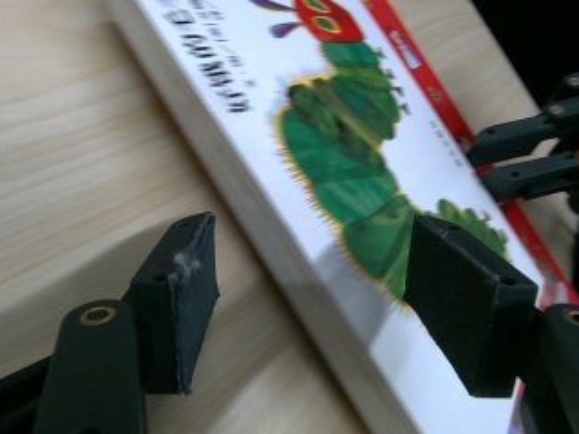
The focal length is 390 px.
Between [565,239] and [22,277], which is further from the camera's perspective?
[565,239]

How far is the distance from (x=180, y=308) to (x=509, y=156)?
0.642 ft

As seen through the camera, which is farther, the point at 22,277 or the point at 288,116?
the point at 288,116

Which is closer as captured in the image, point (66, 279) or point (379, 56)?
point (66, 279)

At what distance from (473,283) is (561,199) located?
34.9 centimetres

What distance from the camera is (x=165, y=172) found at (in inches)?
4.44

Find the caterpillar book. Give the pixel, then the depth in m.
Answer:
(330,136), 0.133 m

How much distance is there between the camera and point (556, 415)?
6.1 centimetres

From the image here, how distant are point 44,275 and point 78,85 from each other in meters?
0.053

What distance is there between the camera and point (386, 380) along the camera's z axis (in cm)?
10.7

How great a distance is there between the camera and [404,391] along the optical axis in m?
0.108

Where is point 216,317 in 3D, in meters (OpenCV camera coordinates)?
(-0.020, 0.027, 0.106)

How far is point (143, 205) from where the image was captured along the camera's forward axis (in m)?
0.105

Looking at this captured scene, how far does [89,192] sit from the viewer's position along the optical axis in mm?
97

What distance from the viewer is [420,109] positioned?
7.24 inches

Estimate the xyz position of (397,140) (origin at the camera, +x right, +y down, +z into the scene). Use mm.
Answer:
(43, -31, 160)

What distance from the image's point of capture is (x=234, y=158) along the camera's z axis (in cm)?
10.8

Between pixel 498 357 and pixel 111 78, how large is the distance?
0.389ft
